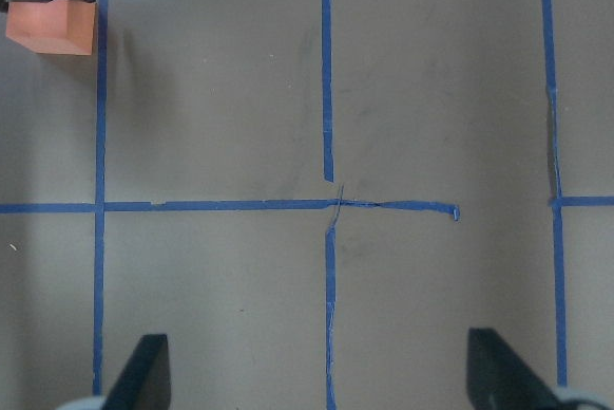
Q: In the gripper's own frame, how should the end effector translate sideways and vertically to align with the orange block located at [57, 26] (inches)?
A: It's 9.0 in to the left and 6.3 in up.
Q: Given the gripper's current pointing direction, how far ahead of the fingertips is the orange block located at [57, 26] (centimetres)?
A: Estimated 32.8 cm.
